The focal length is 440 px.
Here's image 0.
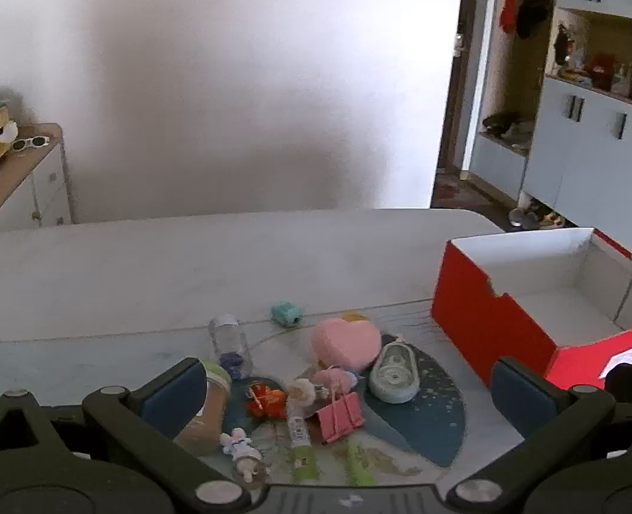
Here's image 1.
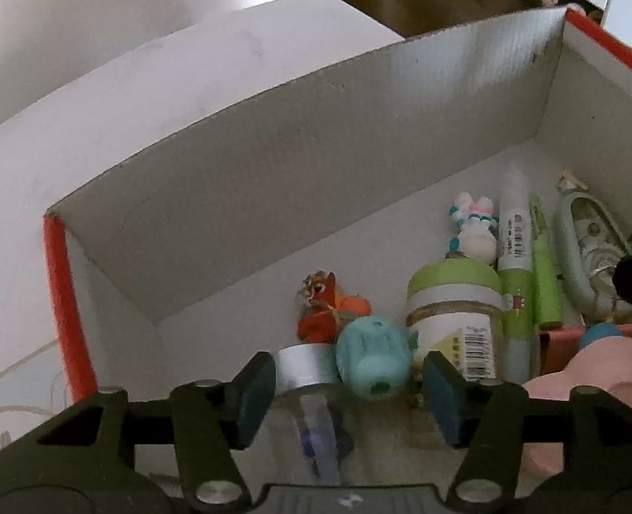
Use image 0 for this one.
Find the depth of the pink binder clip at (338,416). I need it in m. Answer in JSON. {"result_m": 0.391}
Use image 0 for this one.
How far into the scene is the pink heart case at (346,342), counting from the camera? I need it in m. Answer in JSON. {"result_m": 0.455}
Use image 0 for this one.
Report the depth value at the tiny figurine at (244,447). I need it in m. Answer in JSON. {"result_m": 0.355}
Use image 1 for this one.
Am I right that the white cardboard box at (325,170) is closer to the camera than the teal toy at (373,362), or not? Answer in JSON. {"result": false}
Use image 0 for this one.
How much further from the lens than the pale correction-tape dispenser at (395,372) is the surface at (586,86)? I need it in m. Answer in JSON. {"result_m": 1.610}
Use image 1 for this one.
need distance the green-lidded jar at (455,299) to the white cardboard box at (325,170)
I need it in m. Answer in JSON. {"result_m": 0.090}
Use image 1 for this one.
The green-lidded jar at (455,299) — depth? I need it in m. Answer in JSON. {"result_m": 0.185}
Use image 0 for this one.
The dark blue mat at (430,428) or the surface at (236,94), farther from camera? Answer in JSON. {"result": "surface at (236,94)"}
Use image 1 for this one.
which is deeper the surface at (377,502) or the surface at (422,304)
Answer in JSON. {"result": "surface at (422,304)"}
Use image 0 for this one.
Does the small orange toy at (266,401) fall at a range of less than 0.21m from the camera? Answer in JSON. {"result": false}
